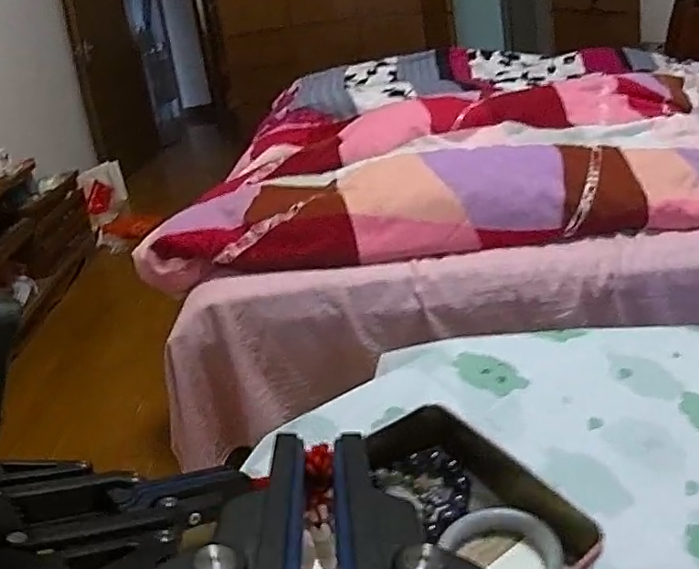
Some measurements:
How far off is the spot at <564, 37> from whoever took this picture?
Answer:
About 3.02m.
Now determine: the spot at <192, 121> or the spot at <535, 220>, which is farther from the camera?
Answer:
The spot at <192, 121>.
Estimate depth: the spot at <298, 89>.
Answer:
About 1.96m.
The spot at <311, 98> is how far from the camera?
Answer:
About 1.81m.
Would you say the spot at <4, 370> lies more than 0.3m from where the camera is? Reply YES or NO.
Answer:
NO.
please estimate depth for the spot at <353, 76>
Answer:
About 1.95m.
how far is it the spot at <192, 121> to the spot at <535, 220>
Answer:
About 4.18m.
